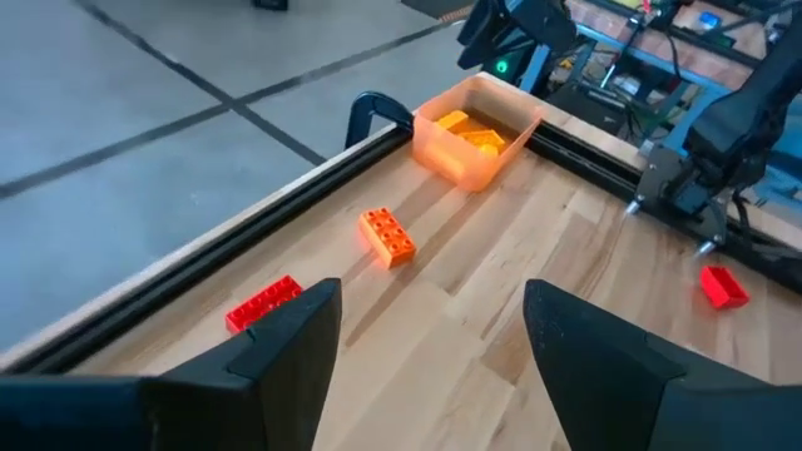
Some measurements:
A tight bounding box around the red block at pixel (255,302) must grow to also include the orange block at pixel (382,231). Which side edge has to be pushed outward, the left or right one? -> Right
Seen from the camera, which direction should I sweep my arm to get from the red block at pixel (255,302) over to the orange block at pixel (382,231): right or left? -> Right
If your eyes travel down the frame, which of the red block at pixel (255,302) or the orange block at pixel (382,231) is the final one they meet? -> The red block
